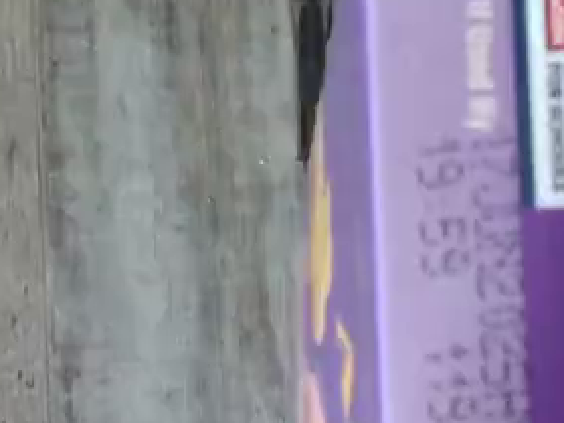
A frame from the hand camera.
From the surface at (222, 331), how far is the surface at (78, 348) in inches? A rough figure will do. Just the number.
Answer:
2
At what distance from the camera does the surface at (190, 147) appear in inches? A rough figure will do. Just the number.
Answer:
15
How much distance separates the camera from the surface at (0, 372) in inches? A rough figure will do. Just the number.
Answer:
15
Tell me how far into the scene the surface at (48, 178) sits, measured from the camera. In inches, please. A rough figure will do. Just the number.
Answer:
15
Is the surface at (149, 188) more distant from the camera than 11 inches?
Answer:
Yes
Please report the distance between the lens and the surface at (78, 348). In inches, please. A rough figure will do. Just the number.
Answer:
15
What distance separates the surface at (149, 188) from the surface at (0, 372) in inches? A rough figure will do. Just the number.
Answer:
3
